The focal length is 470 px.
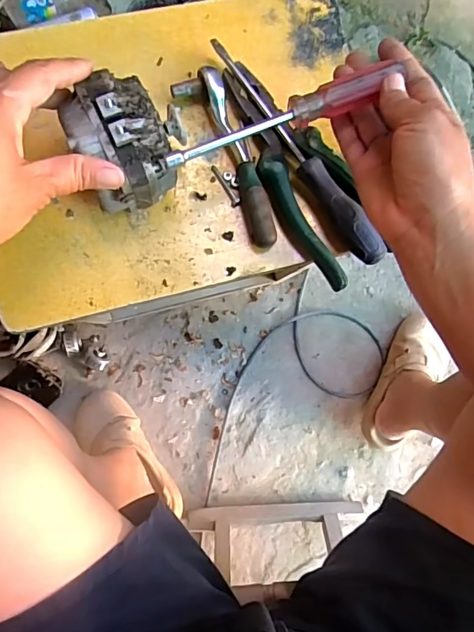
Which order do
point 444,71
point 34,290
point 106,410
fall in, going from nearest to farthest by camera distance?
point 34,290, point 106,410, point 444,71

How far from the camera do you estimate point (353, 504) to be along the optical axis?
31.15 inches

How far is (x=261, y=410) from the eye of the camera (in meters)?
0.81

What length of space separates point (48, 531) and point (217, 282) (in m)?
0.22

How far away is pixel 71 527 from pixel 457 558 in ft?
0.96

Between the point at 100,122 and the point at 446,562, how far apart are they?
0.41 metres

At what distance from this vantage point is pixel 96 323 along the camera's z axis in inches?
31.71

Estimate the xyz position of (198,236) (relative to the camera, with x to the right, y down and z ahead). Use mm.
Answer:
(-32, -66, 393)

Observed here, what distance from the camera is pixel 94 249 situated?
0.38 m

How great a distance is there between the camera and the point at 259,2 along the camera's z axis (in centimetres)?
40.4

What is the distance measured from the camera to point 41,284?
0.37 m

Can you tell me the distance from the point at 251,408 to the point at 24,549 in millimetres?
516

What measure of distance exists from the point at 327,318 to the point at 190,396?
0.28m

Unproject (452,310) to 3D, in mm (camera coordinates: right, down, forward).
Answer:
(133, -4, 292)

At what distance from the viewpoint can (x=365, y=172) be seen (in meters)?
0.34

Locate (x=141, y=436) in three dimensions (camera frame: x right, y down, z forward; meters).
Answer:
(-0.150, 0.191, 0.747)

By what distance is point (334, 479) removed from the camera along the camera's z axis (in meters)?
0.80

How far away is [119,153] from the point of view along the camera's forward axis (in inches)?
12.02

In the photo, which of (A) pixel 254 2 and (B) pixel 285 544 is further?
(B) pixel 285 544

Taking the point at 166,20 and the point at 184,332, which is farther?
the point at 184,332

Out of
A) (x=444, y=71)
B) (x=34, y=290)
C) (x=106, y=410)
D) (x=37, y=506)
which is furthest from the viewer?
(x=444, y=71)

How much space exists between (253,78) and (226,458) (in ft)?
1.95

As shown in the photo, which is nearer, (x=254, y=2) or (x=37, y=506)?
(x=37, y=506)
